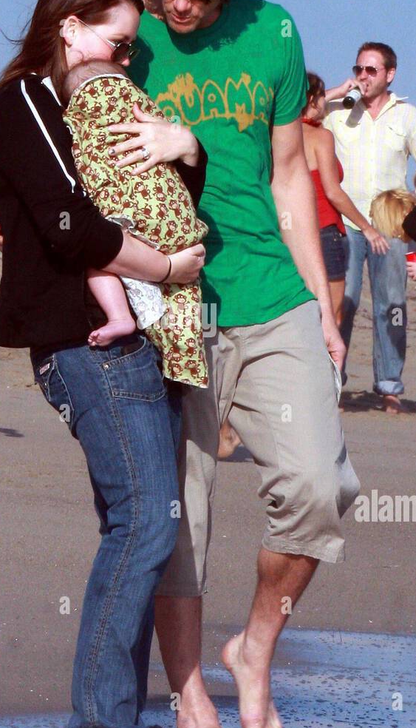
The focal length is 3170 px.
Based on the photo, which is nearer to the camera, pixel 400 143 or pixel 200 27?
pixel 200 27

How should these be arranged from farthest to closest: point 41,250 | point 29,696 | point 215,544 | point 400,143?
point 400,143 → point 215,544 → point 29,696 → point 41,250

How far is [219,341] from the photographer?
691cm

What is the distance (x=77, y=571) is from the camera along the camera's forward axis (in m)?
9.63

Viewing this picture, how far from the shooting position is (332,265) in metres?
17.2

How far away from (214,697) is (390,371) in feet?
36.7

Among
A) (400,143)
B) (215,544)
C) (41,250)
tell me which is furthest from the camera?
(400,143)

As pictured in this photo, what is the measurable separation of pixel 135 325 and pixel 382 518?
6.31 metres

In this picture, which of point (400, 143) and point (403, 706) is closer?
point (403, 706)

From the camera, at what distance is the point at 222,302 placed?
22.6 ft

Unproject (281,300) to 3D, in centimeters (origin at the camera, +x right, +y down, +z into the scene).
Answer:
(16, -14, 689)

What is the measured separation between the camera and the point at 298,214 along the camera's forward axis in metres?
7.31

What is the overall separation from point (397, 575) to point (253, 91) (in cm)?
395

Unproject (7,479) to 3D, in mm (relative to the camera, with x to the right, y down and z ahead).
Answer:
(-770, 442, 12206)

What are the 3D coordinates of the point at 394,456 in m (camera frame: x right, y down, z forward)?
(0.90, 0.45, 15.38)

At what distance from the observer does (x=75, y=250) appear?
5.96m

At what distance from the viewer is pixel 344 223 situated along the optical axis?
18224 mm

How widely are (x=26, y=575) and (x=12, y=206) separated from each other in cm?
336

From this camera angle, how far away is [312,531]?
6801mm

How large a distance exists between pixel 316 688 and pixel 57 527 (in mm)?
2885

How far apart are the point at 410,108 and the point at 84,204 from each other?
1256cm

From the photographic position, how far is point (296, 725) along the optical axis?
23.7ft
